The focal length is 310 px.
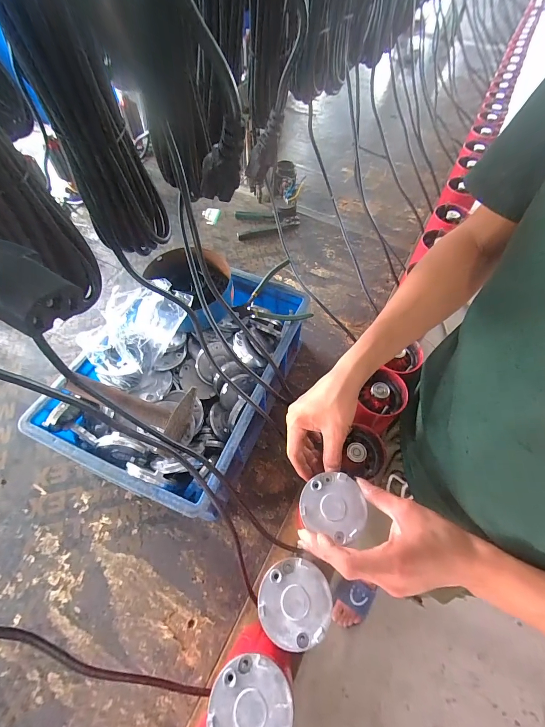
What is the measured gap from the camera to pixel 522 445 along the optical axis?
0.25 metres

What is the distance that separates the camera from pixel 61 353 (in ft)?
2.21

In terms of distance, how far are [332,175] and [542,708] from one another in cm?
189.6

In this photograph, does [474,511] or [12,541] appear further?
[12,541]

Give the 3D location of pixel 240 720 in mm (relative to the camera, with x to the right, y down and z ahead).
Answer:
(-28, 317, 281)

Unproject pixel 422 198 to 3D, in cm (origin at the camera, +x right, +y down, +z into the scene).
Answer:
(48.7, -53.6, 98.4)

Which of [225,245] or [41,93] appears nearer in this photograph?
[41,93]

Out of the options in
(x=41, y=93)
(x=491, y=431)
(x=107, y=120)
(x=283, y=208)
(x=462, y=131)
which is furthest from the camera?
(x=462, y=131)

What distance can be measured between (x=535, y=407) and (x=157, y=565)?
52.9 centimetres

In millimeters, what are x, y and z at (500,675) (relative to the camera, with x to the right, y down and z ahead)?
(767, 1046, 1036)

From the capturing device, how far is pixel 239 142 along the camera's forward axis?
178 mm

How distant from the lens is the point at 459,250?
37.1 cm

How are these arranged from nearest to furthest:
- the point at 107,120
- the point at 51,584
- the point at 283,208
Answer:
the point at 107,120 → the point at 51,584 → the point at 283,208

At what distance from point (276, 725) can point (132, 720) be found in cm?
25.6

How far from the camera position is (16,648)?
0.44 metres

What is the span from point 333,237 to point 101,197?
0.72 m

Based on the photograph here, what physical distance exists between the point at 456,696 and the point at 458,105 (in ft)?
7.49

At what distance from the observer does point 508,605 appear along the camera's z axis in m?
0.28

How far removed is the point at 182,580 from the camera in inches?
18.70

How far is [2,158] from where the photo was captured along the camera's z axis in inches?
7.83

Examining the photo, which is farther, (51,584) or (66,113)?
(51,584)

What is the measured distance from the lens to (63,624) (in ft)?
1.48

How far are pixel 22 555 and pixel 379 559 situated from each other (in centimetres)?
53.7
